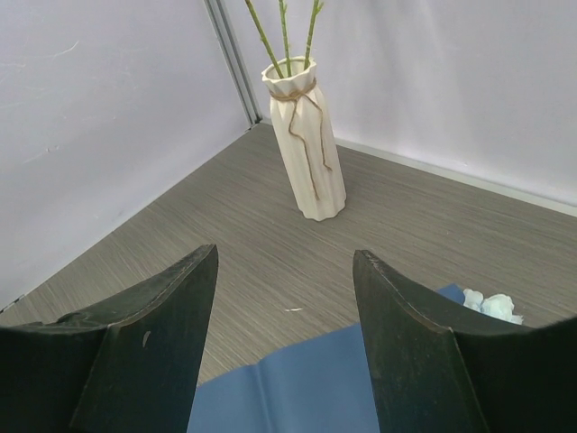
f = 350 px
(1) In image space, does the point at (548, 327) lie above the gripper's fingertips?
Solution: No.
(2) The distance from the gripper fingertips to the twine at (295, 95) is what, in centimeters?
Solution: Around 32.9 centimeters, I'd say.
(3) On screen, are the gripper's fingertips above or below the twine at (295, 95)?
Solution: In the 2D image, the gripper's fingertips are below the twine at (295, 95).
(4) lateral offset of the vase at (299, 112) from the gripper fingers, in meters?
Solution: From here, 0.014 meters to the right.
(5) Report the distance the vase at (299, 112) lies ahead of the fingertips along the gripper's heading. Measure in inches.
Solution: The vase at (299, 112): 11.9 inches.
